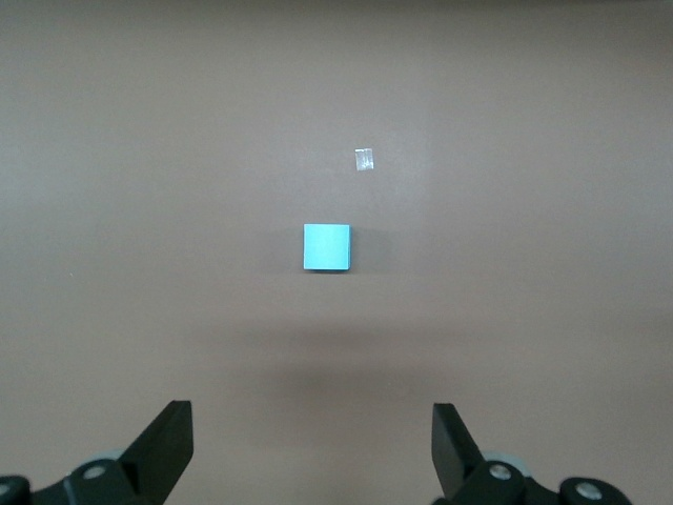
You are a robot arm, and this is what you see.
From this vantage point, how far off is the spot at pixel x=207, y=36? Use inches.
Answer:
About 23.1 in
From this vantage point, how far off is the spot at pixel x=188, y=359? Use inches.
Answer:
About 24.2 in
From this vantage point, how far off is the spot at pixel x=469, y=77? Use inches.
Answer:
About 22.6 in
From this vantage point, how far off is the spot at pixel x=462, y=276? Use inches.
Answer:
About 23.3 in
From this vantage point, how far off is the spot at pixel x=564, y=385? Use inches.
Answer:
About 23.4 in
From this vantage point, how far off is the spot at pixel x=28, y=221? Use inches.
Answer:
About 24.2 in
